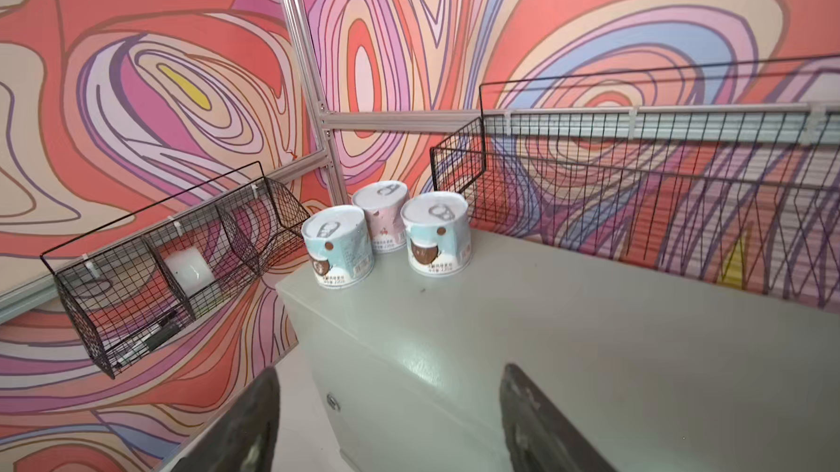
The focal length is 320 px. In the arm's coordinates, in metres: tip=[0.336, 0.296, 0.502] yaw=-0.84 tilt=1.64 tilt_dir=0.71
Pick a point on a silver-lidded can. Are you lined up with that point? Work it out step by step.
Silver-lidded can: pixel (335, 231)
Where the gripper would land if lowered vertically: below the image
Offset right in the image ≈ -0.062 m
Offset up in the image ≈ 0.245 m
Image right, in the arm's axes = (cos(yaw), sin(yaw)) = (cos(-0.84), sin(-0.84)) = (0.667, -0.745)
Image up, in the arm's axes = (-sin(yaw), cos(yaw)) = (0.745, 0.667)
Move = offset right × image right + offset up × image up = -0.062 × (0.667, -0.745) + 0.245 × (0.745, 0.667) = (0.141, 0.210) m
Target = tip + move = (0.336, 0.296) + (0.141, 0.210) = (0.477, 0.506) m
Length of the move = √(0.141² + 0.210²) = 0.253 m
Lined up (within 0.02 m)? 0.253 ≥ 0.02, so no
